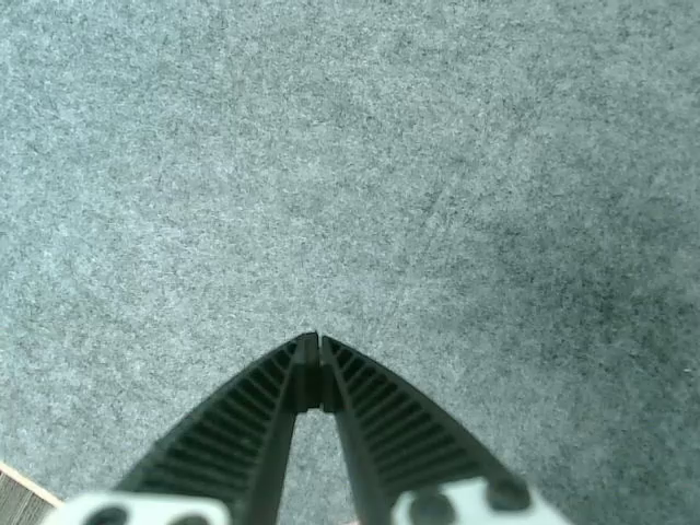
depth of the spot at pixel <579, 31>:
25.4 cm.
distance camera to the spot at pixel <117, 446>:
26.5 cm.
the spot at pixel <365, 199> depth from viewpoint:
26.1 cm.
